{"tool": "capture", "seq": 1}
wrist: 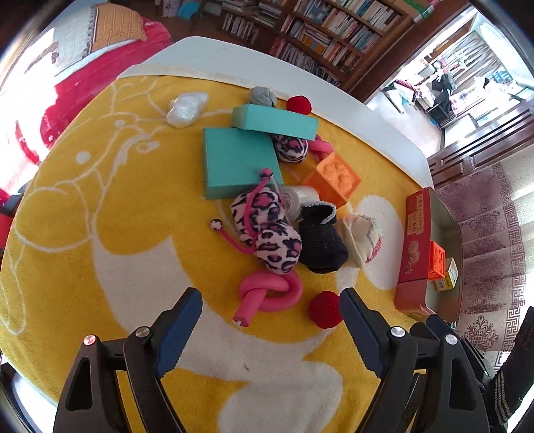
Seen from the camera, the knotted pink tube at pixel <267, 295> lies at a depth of 20.2 centimetres.
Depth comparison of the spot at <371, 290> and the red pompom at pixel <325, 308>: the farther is the spot at <371, 290>.
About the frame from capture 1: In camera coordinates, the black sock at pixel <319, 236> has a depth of 19.9 centimetres.
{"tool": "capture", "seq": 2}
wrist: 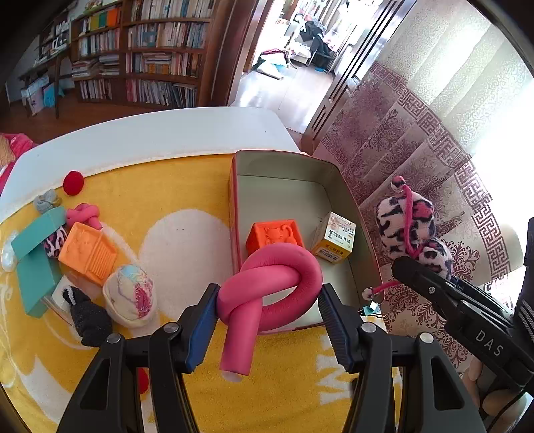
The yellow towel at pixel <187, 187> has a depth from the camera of 29.3 centimetres.
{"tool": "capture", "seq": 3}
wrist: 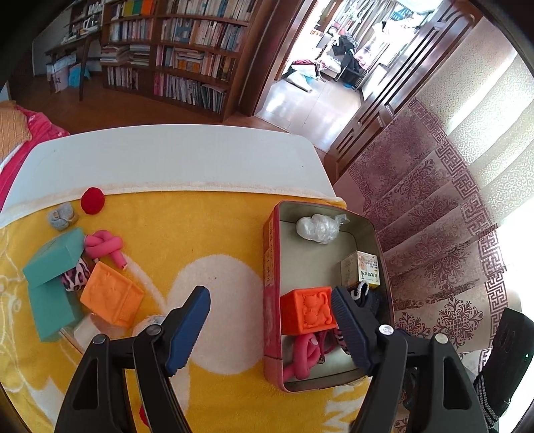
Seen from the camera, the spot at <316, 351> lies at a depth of 23.1 centimetres.
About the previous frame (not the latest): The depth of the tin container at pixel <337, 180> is 32.9 centimetres.
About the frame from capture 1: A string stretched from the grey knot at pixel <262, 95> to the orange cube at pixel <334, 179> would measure 16.0 centimetres.
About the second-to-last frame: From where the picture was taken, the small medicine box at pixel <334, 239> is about 26.1 centimetres away.
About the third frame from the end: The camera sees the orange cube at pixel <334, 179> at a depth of 22.2 centimetres.
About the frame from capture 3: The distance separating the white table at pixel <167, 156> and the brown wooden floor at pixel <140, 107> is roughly 161.4 centimetres.
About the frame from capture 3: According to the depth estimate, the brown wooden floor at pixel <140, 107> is 124.6 centimetres from the camera.
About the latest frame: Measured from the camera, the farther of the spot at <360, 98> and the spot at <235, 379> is the spot at <360, 98>.
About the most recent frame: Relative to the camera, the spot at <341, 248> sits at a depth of 34.5 centimetres.
